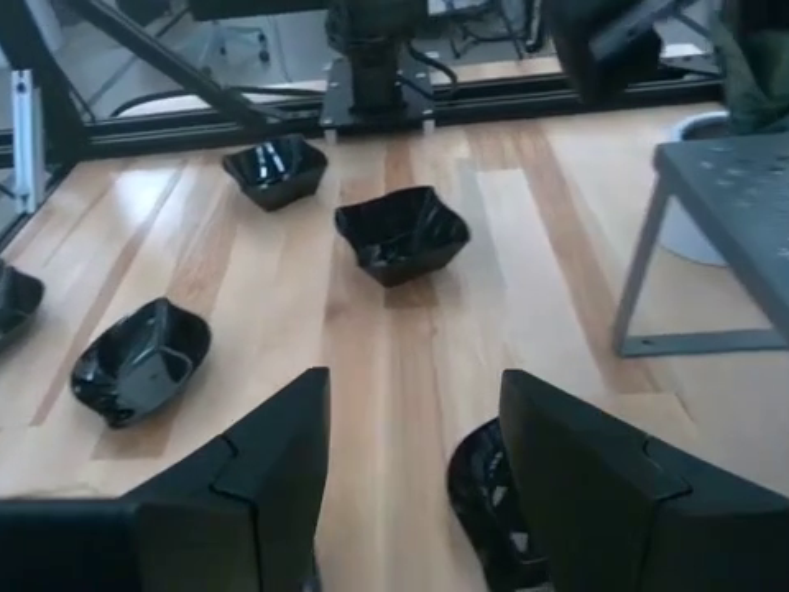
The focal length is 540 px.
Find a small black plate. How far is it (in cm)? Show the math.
Pixel: (406, 235)
Edges: (356, 250), (459, 216)
Size in the image = √((459 - 356)² + (250 - 216)²) = 108 px
True size ≈ 8.3 cm
Distance = focal length × true size / size in the image = 540 × 8.3 / 108 = 41.5 cm
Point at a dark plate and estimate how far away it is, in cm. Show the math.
Pixel: (137, 367)
Edges: (90, 408), (195, 315)
Size in the image = √((195 - 90)² + (408 - 315)²) = 140 px
True size ≈ 8.6 cm
Distance = focal length × true size / size in the image = 540 × 8.6 / 140 = 33.2 cm
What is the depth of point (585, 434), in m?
0.075
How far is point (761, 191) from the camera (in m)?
0.215
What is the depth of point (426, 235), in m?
0.423
